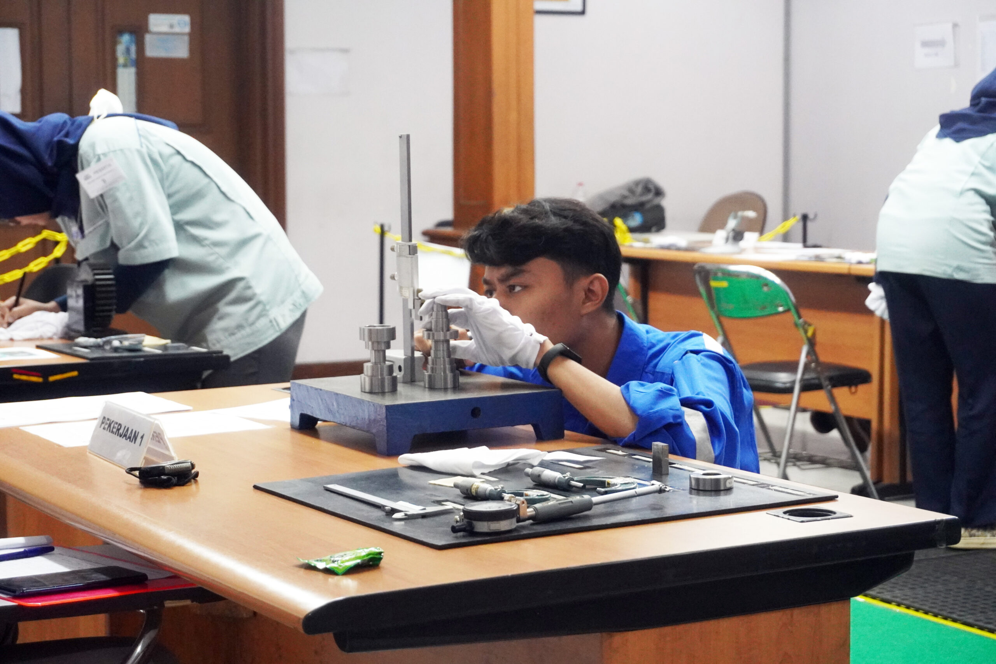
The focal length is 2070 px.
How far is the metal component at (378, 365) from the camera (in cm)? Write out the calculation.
Edge pixels: (377, 324), (379, 392)
Physical span: about 9.1 cm
Apparent span = sqrt((379 - 377)^2 + (392 - 324)^2) = 68 px
Distance from the camera = focal length * physical span / apparent span = 2070 * 9.1 / 68 = 277.0 cm
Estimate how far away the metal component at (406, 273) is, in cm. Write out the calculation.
Edge pixels: (401, 135), (412, 381)
Physical span: about 33.8 cm
Apparent span = sqrt((412 - 401)^2 + (381 - 135)^2) = 246 px
Distance from the camera = focal length * physical span / apparent span = 2070 * 33.8 / 246 = 284.4 cm
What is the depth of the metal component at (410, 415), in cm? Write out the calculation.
Edge pixels: (289, 418), (563, 411)
Physical span: about 37.2 cm
Apparent span = sqrt((563 - 289)^2 + (418 - 411)^2) = 274 px
Distance from the camera = focal length * physical span / apparent span = 2070 * 37.2 / 274 = 281.0 cm
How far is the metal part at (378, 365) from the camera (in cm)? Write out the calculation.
Edge pixels: (379, 324), (379, 392)
Physical span: about 9.1 cm
Apparent span = 392 - 324 = 68 px
Distance from the camera = focal length * physical span / apparent span = 2070 * 9.1 / 68 = 277.0 cm
